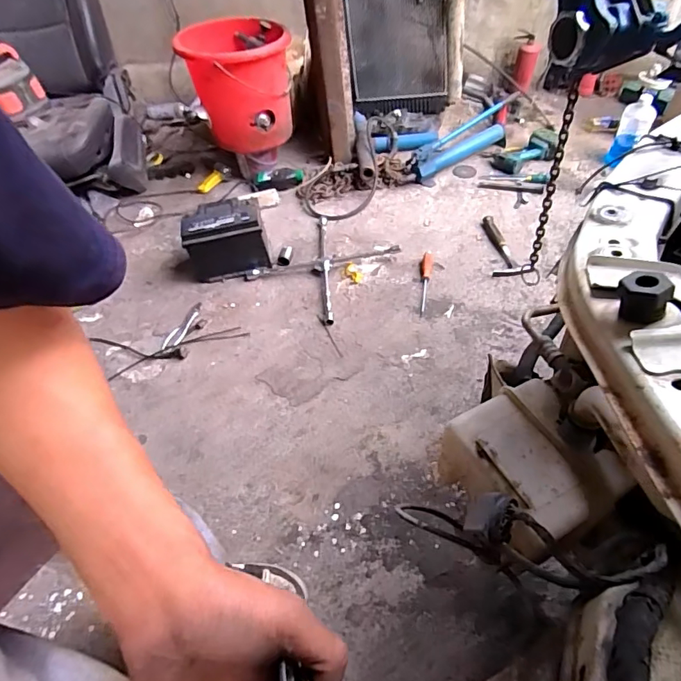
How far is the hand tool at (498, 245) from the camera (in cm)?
167.1
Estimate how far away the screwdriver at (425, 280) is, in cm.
155.2
